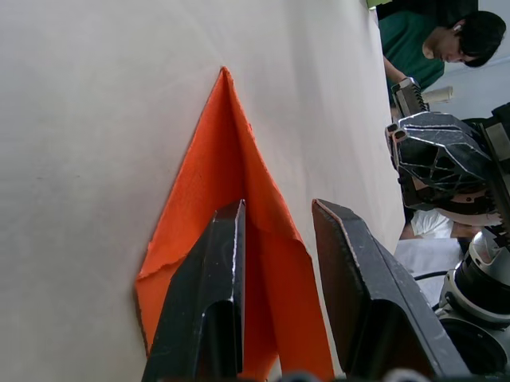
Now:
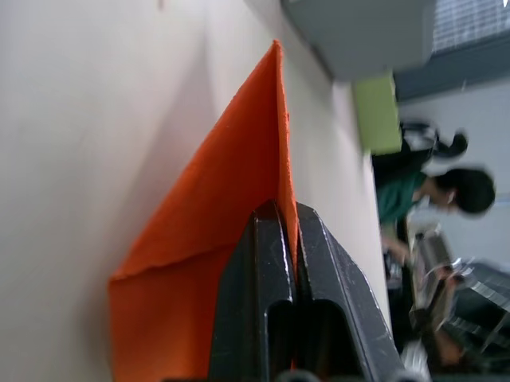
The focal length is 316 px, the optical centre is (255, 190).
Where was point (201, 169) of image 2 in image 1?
moved
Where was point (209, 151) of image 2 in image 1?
moved
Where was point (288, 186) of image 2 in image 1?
moved
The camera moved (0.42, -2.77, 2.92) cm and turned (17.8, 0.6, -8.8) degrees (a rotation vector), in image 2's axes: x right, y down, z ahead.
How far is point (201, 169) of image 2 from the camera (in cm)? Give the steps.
Match in image 1: it moved, so can't triangulate
Estimated depth: about 9.0 cm
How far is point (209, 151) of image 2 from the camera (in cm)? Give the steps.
Match in image 1: it moved, so can't triangulate
Estimated depth: about 9.2 cm
